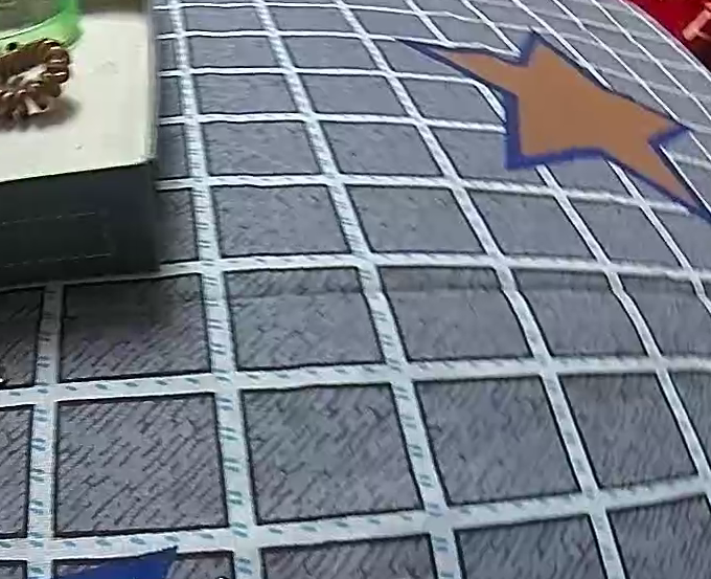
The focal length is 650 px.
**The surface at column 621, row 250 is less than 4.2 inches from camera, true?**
nope

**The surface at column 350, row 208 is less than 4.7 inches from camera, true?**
nope

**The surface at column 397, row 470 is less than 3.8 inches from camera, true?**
nope

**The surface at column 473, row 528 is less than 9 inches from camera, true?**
yep

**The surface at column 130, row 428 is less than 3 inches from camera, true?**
nope

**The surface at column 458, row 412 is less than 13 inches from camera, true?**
yep

